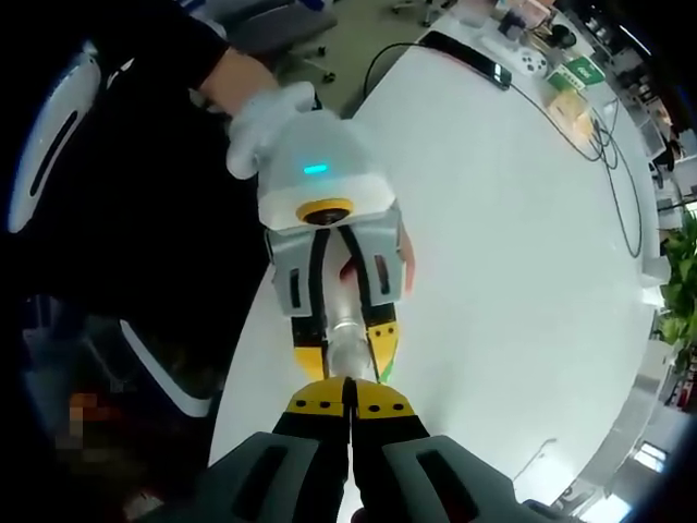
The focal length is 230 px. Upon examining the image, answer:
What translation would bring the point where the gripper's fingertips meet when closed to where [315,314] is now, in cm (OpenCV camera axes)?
(-4.1, -2.4, 2.9)

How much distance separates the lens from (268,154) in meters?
0.087

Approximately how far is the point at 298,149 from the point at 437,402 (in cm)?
28.0

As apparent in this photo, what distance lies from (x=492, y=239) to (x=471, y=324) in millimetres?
101

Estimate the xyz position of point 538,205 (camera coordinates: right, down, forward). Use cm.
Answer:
(24.8, -8.7, 23.8)

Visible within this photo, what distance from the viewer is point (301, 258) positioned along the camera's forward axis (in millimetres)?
155

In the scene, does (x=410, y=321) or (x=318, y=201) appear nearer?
(x=318, y=201)

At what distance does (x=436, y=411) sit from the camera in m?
0.230

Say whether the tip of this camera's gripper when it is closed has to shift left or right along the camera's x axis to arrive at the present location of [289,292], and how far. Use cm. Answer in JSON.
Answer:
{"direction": "left", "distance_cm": 6.0}

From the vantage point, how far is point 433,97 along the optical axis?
0.765 ft

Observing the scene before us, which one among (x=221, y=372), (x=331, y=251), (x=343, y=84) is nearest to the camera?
(x=331, y=251)

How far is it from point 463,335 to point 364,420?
197 mm

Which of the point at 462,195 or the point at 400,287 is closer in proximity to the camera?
the point at 400,287

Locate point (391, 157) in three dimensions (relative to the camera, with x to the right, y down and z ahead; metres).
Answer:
(0.036, -0.121, 0.230)

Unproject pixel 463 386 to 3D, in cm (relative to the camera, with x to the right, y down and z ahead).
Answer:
(12.6, 14.1, 23.2)

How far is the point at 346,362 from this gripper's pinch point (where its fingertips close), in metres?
0.040

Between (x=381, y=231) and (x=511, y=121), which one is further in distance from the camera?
(x=511, y=121)

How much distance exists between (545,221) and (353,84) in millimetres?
1285

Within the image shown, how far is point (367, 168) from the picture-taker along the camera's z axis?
0.086 meters

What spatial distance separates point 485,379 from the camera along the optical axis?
233 mm

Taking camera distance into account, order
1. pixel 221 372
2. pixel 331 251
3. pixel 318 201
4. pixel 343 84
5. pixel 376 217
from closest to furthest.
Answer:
pixel 318 201
pixel 376 217
pixel 331 251
pixel 221 372
pixel 343 84

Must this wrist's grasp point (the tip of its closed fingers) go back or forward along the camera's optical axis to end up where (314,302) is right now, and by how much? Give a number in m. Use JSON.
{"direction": "forward", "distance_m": 0.029}

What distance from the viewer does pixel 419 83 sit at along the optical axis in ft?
0.763

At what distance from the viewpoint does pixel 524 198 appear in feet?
0.778

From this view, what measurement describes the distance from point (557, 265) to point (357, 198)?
318 millimetres

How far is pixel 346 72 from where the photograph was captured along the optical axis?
1012 millimetres

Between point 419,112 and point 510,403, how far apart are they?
1.346 feet
